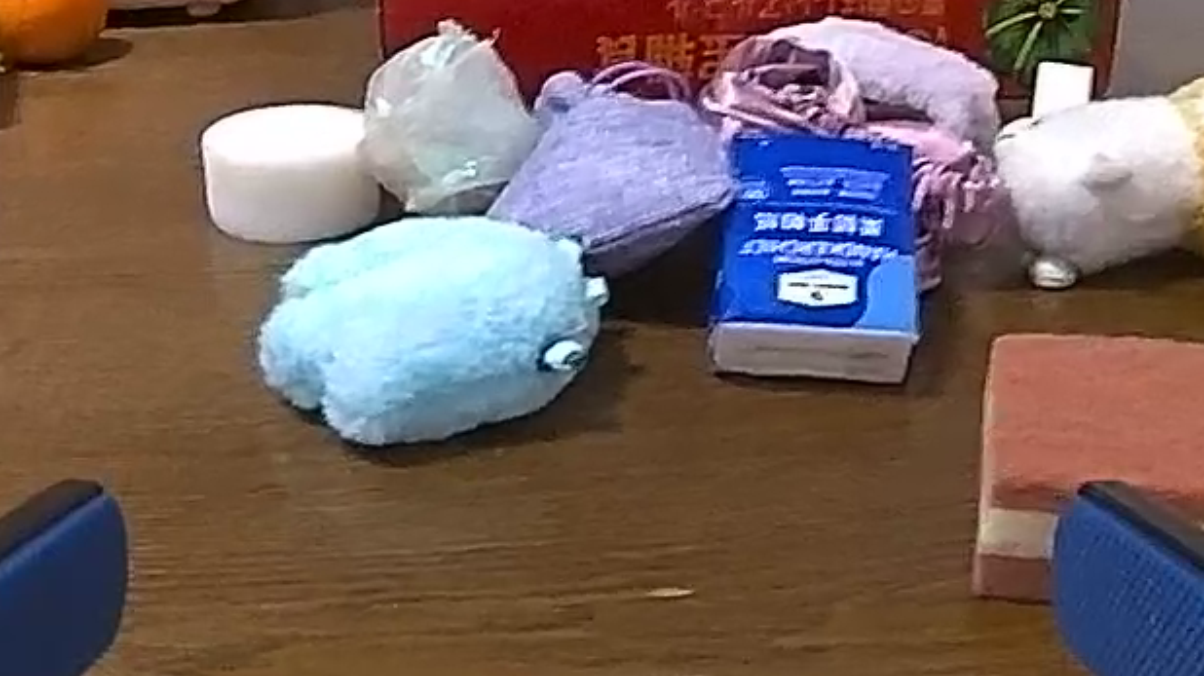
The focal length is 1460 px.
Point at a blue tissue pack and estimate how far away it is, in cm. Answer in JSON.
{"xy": [819, 258], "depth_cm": 38.3}
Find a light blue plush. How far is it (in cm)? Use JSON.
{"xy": [429, 326], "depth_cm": 34.6}
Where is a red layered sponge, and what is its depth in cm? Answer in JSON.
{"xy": [1199, 462], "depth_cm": 27.7}
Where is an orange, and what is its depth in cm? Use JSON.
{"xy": [43, 4], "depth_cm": 66.2}
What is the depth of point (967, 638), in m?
0.277
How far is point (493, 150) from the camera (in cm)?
45.3
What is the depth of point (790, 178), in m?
0.406
